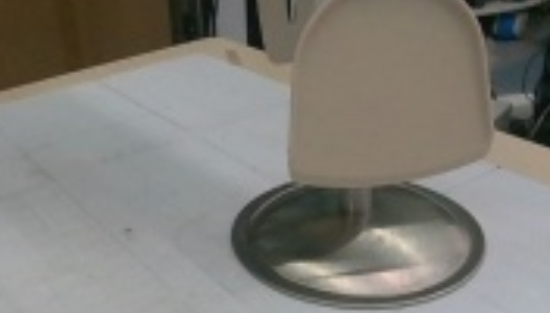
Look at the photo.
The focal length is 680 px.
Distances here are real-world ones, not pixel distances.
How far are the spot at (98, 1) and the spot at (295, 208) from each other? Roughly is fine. approximately 175cm
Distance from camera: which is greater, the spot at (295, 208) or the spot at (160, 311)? the spot at (295, 208)
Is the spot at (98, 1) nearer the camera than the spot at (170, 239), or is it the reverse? the spot at (170, 239)
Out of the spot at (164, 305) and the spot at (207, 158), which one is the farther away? the spot at (207, 158)
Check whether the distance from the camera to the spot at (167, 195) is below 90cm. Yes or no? yes
